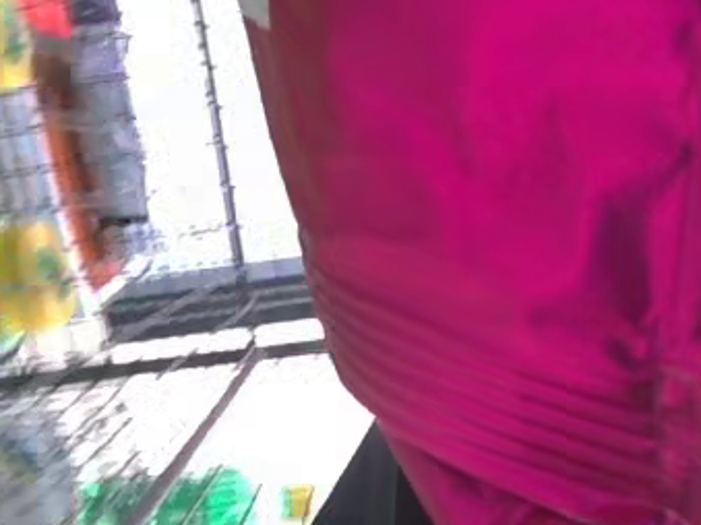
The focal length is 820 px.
Looking through the camera, the spot at (594, 373) is about 2.4 inches away.
Looking through the camera, the spot at (462, 313) is about 2.5 inches away.
Looking through the camera, the spot at (580, 387) is about 2.4 inches away.
Looking through the camera, the spot at (385, 511) is about 2.6 inches away.
Looking through the camera, the spot at (505, 333) is about 2.4 inches away.
